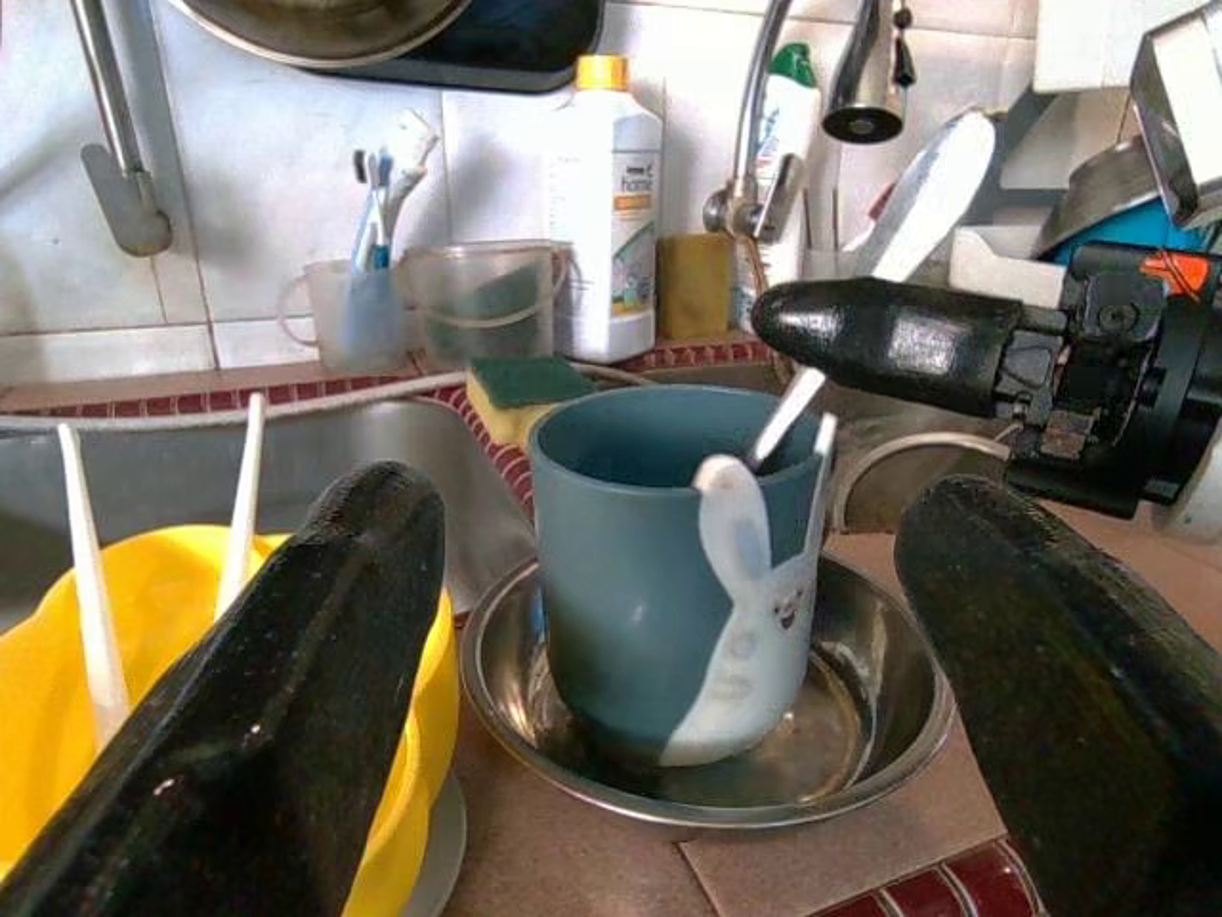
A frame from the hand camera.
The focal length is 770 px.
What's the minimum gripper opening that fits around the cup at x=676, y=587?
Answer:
7.7 centimetres
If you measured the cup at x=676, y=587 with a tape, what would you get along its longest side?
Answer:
12.0 centimetres
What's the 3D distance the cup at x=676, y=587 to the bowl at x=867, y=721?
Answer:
8.6 centimetres
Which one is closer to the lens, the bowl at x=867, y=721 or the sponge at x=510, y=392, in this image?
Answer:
The bowl
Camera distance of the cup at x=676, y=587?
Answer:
19.7 centimetres
